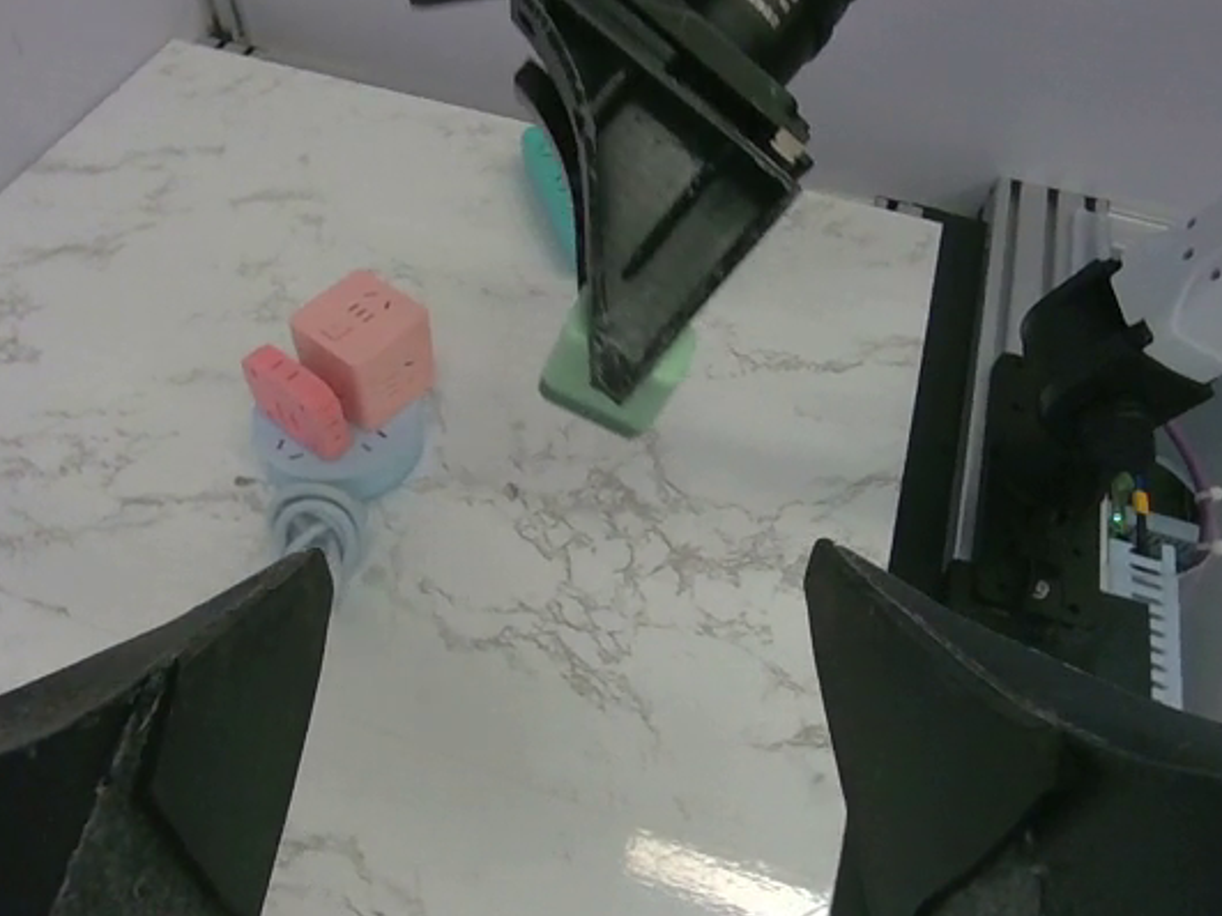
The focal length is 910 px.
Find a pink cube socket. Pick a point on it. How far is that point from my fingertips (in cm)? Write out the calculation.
Where the fingertips would meet: at (565, 571), depth ≈ 14.9 cm
Pink cube socket: at (360, 334), depth ≈ 50.5 cm
Ahead = object depth − fingertip depth = 50.5 − 14.9 = 35.6 cm
Right of the fingertips ≈ -11.8 cm
Down from the fingertips ≈ -8.8 cm
Straight-line distance = √(ahead² + right² + down²) = √(35.6² + (-11.8)² + (-8.8)²) = 38.5 cm
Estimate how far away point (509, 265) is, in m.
0.667
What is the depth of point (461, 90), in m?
0.858
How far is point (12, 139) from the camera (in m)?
0.697
